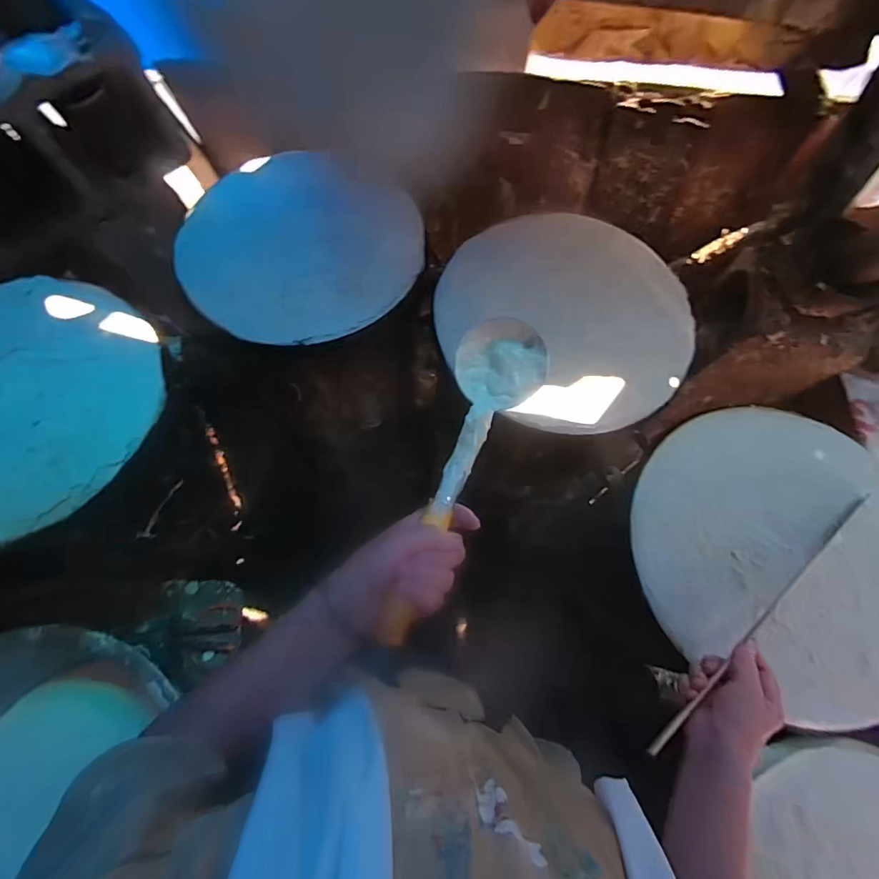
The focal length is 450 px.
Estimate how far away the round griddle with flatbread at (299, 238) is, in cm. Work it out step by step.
Opposite edges: (174, 248), (426, 248)
True span ≈ 38.9 cm
Span in pixels = 426 - 174 = 252 px
Depth = focal length · true span / span in pixels = 450 · 38.9 / 252 = 69.5 cm
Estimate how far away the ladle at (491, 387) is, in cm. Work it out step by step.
Opposite edges: (543, 340), (381, 639)
True span ≈ 31.7 cm
Span in pixels = √((543 - 381)² + (639 - 340)²) = 340 px
Depth = focal length · true span / span in pixels = 450 · 31.7 / 340 = 42.0 cm
